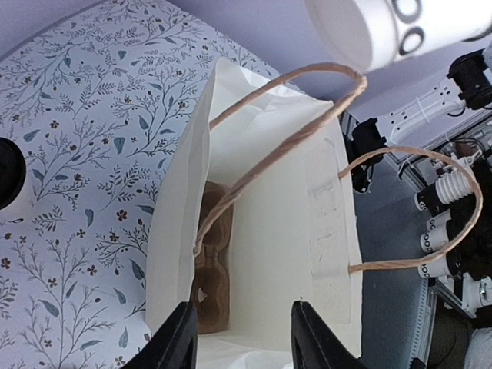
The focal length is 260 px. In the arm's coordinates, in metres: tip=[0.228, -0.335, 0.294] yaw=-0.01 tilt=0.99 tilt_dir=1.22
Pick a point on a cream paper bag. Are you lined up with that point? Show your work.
Cream paper bag: pixel (294, 245)
Going straight down, the gripper lands at: (152, 300)
Offset right in the image ≈ 0.099 m
Offset up in the image ≈ 0.055 m
Image right, in the arm's axes = (cos(yaw), sin(yaw)) = (cos(-0.01), sin(-0.01)) = (1.000, -0.010)
Image up, in the arm's axes = (-sin(yaw), cos(yaw)) = (0.010, 1.000)
Move = offset right * image right + offset up * image up = 0.099 * (1.000, -0.010) + 0.055 * (0.010, 1.000) = (0.100, 0.054) m
Goal = tip + move = (0.228, -0.335) + (0.100, 0.054) = (0.328, -0.281) m
Length of the move = sqrt(0.100^2 + 0.054^2) = 0.114 m
Lined up (within 0.02 m)? 0.114 >= 0.02, so no
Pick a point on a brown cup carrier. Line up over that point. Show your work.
Brown cup carrier: pixel (211, 282)
Going straight down, the gripper lands at: (152, 300)
Offset right in the image ≈ 0.076 m
Offset up in the image ≈ 0.032 m
Image right, in the arm's axes = (cos(yaw), sin(yaw)) = (cos(-0.01), sin(-0.01)) = (1.000, -0.010)
Image up, in the arm's axes = (-sin(yaw), cos(yaw)) = (0.010, 1.000)
Move = offset right * image right + offset up * image up = 0.076 * (1.000, -0.010) + 0.032 * (0.010, 1.000) = (0.076, 0.031) m
Goal = tip + move = (0.228, -0.335) + (0.076, 0.031) = (0.304, -0.304) m
Length of the move = sqrt(0.076^2 + 0.031^2) = 0.082 m
Already lined up (within 0.02 m)? 0.082 >= 0.02, so no
